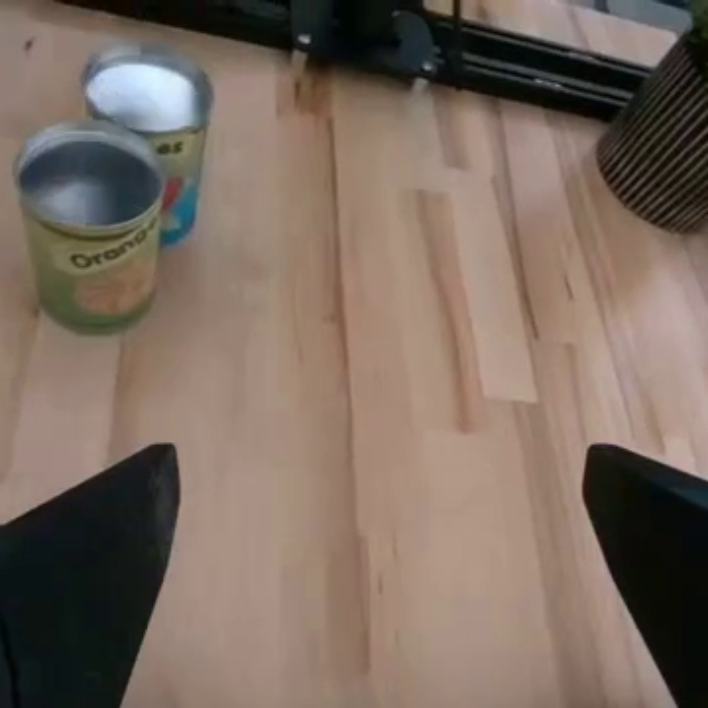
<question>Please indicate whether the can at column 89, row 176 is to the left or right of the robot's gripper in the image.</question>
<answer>Left.</answer>
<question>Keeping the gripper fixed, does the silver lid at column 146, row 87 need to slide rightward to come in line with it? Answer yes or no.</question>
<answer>Yes.</answer>
